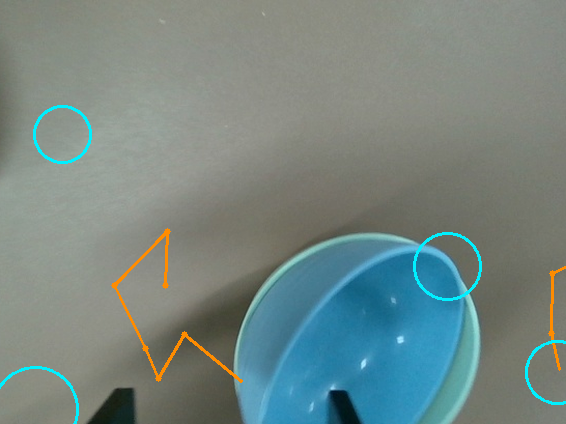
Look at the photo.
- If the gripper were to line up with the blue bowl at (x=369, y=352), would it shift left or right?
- Right
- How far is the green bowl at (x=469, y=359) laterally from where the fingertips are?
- 13.2 cm to the right
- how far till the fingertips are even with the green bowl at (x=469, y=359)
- 6.6 cm
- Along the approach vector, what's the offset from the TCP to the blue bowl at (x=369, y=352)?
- 8.8 cm
